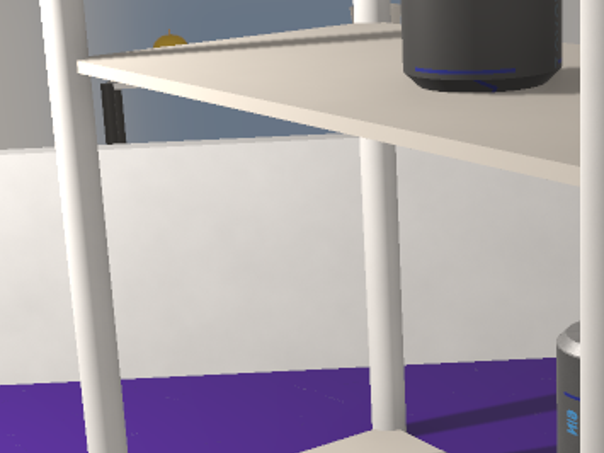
the spot at pixel 302,160 z-depth: 104.5 centimeters
depth of the spot at pixel 569,234: 105.6 centimeters
distance from camera to the spot at pixel 123,264: 106.6 centimeters
depth reading for the spot at pixel 196,237: 106.0 centimeters
3D distance between the spot at pixel 302,160 and the spot at pixel 431,428: 24.9 centimeters
the spot at pixel 67,450 depth estimate: 88.7 centimeters
range the spot at pixel 123,264 to the spot at pixel 196,237: 5.9 centimeters
the spot at pixel 431,428 depth from viewpoint: 88.6 centimeters
